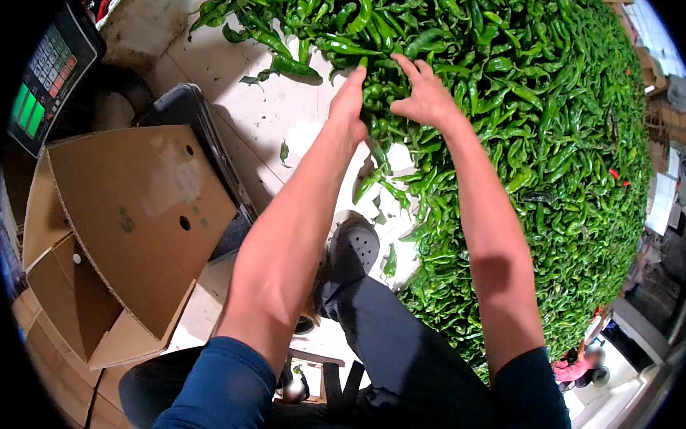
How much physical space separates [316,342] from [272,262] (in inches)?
21.98

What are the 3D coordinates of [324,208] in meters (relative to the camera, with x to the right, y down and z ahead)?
(-0.022, -0.007, 0.278)

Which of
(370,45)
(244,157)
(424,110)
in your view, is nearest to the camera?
(424,110)

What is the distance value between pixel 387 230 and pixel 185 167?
1.463 ft

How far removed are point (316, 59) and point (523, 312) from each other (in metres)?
0.53

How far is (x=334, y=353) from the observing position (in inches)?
27.17

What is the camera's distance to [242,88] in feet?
1.29

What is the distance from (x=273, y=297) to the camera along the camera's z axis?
219 millimetres

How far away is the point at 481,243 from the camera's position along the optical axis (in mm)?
261

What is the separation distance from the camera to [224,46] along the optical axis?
34.5 centimetres

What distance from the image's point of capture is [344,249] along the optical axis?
50.9cm

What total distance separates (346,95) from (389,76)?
4.24 inches

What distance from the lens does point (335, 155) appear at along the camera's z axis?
307 millimetres

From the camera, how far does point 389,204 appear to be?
0.54 metres

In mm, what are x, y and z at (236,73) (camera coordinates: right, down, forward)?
(-221, -284, 378)

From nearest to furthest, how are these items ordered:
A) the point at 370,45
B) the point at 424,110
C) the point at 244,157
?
the point at 424,110
the point at 370,45
the point at 244,157

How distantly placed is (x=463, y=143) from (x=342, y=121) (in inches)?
6.79

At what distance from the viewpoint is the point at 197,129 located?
32.7cm

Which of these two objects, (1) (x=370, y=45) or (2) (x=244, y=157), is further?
(2) (x=244, y=157)

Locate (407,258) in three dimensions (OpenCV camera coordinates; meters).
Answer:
(0.167, 0.116, 0.594)

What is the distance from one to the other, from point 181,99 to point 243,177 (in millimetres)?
218
